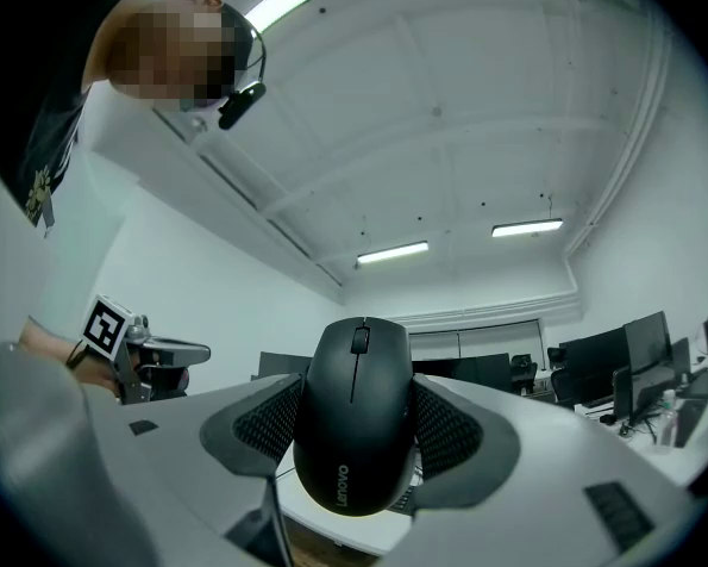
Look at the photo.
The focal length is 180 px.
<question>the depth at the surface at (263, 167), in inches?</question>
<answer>86.9 in.</answer>
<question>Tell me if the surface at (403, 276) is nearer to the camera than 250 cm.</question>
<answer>No.</answer>
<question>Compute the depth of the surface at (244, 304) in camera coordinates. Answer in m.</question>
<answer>2.363 m.</answer>
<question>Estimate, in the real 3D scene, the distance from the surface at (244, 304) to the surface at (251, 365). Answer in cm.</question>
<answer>87.6 cm.</answer>
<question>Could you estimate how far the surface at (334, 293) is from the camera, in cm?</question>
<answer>458.6 cm.</answer>
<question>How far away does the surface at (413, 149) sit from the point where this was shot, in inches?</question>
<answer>71.2 in.</answer>
